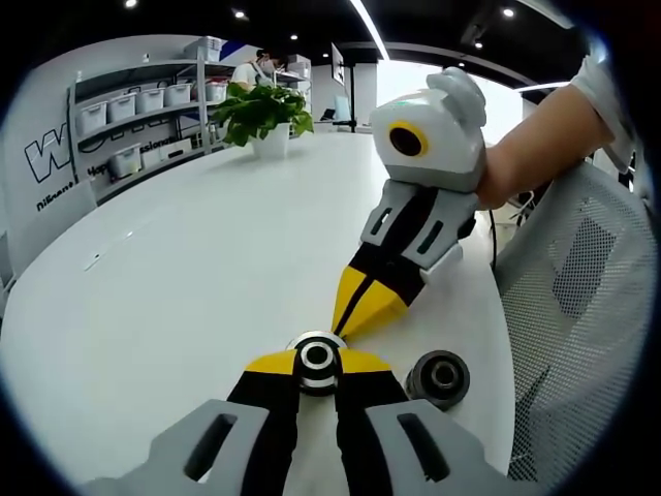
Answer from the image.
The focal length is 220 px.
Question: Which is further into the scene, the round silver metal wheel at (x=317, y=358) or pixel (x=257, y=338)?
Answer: pixel (x=257, y=338)

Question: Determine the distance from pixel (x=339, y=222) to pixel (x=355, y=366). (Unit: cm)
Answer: about 23.6cm

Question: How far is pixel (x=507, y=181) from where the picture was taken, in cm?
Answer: about 13.2cm

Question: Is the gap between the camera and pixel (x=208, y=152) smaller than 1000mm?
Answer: no

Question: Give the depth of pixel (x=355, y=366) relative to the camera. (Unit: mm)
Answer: about 84mm

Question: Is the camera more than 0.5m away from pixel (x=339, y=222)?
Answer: no

